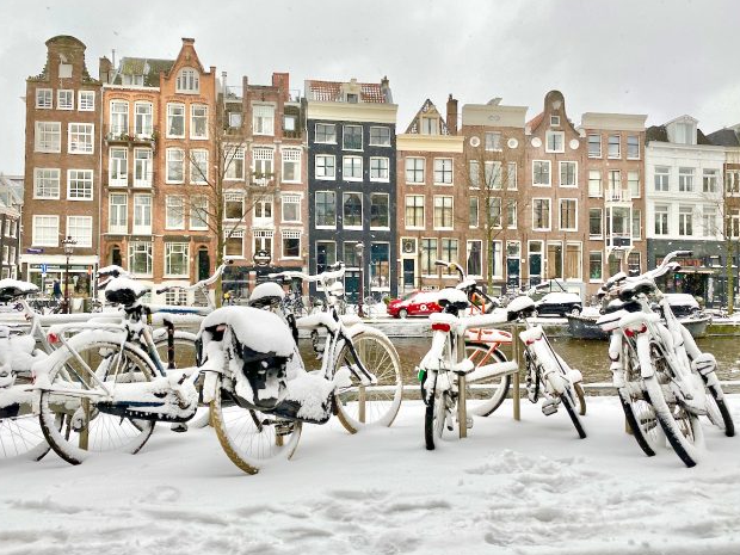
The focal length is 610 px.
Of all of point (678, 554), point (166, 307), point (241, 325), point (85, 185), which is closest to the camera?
point (678, 554)

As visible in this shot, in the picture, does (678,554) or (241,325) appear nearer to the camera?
(678,554)

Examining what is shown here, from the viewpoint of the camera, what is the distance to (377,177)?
3385 cm

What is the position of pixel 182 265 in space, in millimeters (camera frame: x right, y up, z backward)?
(-9916, 632, -32029)

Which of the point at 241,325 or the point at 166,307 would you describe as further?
the point at 166,307

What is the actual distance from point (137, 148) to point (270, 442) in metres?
31.3

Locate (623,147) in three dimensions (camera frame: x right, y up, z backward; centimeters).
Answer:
(1485, 762, -3549)

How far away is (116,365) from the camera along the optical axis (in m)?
3.67

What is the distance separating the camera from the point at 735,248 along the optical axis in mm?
34116

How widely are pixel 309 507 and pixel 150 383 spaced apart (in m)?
1.18

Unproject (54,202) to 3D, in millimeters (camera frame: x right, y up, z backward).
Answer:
(-16191, 3859, -31123)

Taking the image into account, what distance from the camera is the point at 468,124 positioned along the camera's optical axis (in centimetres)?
3446

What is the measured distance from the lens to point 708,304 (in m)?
31.0

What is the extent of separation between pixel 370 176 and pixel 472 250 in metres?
7.02

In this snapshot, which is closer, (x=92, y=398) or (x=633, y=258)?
(x=92, y=398)

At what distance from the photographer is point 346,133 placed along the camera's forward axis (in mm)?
33711

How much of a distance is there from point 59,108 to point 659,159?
3344 centimetres

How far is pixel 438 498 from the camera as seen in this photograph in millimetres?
2820

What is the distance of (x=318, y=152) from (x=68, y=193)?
13.1 meters

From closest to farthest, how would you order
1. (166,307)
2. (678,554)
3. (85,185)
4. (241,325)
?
(678,554) → (241,325) → (166,307) → (85,185)

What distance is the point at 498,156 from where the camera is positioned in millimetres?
33373

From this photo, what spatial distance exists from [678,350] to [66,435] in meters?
3.75

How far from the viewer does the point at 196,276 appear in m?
32.0
